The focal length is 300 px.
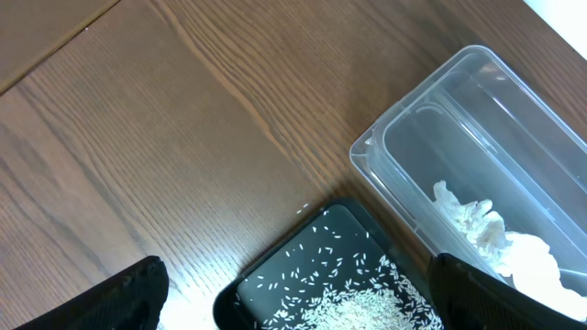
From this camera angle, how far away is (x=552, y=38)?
0.369 m

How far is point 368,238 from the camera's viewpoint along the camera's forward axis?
338 millimetres

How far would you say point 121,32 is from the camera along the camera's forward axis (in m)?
0.376

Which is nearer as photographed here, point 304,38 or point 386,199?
point 386,199

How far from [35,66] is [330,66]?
372mm

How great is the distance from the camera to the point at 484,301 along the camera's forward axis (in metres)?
0.069

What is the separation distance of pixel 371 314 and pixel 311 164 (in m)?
0.181

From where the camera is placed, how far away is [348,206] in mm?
344

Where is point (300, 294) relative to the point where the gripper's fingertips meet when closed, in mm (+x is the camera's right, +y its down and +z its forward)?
(6, 110, 236)

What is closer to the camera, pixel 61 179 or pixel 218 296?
pixel 218 296

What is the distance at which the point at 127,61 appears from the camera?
1.219ft

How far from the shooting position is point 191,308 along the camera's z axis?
334mm

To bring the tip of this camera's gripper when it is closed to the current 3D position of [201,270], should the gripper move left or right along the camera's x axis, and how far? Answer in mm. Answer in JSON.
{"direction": "left", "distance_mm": 107}

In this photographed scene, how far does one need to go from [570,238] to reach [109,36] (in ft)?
1.995

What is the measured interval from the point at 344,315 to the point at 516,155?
0.277 meters

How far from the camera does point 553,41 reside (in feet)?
1.210

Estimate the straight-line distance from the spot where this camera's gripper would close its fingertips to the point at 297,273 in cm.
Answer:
25.5

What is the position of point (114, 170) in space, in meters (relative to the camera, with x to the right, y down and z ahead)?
(-0.218, 0.006, 0.355)

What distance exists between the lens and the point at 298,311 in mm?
330

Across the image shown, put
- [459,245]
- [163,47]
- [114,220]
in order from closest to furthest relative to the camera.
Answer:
[459,245] → [114,220] → [163,47]

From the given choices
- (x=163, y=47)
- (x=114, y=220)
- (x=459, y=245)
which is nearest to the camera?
(x=459, y=245)

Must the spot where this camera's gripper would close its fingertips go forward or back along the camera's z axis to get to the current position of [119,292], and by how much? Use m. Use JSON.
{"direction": "back", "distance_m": 0.024}

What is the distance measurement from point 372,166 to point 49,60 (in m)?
0.423

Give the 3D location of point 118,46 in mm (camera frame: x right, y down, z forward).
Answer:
(-224, -152, 374)

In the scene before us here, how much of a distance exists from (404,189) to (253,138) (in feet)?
0.612

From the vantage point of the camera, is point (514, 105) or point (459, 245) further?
point (514, 105)

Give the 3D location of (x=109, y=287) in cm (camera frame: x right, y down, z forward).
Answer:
(-4.4, 2.9, 7.0)
